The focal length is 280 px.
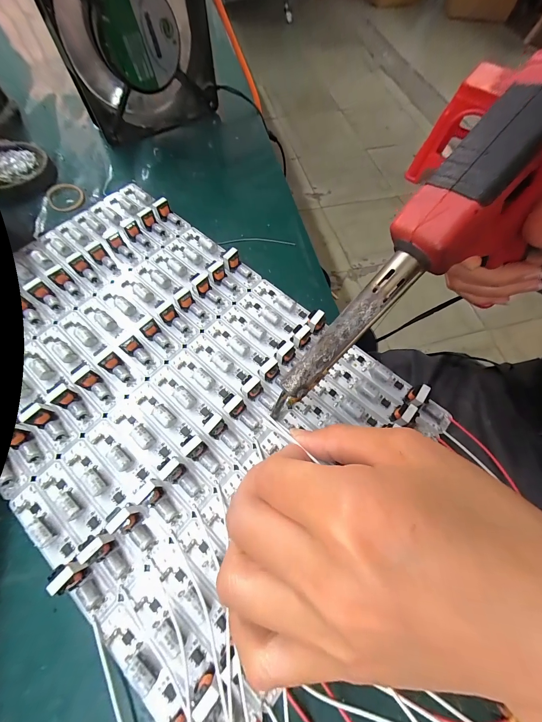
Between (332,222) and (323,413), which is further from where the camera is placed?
(332,222)

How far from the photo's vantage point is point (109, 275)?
0.668ft

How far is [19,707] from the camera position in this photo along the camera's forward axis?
4.56 inches

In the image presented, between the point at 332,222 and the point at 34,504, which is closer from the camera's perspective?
the point at 34,504

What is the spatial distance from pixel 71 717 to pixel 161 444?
110mm

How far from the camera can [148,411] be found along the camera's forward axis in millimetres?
165

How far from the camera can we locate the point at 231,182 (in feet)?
0.844

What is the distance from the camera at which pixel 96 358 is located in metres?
0.164

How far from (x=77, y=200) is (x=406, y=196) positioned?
5.425ft

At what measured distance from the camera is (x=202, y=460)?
0.150 meters

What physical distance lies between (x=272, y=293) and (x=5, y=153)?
0.281 metres

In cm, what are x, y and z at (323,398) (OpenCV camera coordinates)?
(3.2, 2.3, 17.1)

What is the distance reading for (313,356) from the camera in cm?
13.8

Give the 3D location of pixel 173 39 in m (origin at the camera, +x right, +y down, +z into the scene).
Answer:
(-0.084, -0.276, 0.242)

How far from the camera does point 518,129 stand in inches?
4.03

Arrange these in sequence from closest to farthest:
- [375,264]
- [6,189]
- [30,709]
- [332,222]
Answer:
[30,709] < [6,189] < [375,264] < [332,222]

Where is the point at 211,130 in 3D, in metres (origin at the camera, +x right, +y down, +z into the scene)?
(-0.062, -0.241, 0.295)

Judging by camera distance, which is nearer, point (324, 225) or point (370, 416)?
point (370, 416)

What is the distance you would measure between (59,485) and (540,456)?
349mm

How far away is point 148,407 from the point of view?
166mm

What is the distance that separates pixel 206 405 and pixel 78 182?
245 mm

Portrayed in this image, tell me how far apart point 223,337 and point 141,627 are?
0.150 metres

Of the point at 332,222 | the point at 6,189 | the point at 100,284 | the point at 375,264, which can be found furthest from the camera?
the point at 332,222
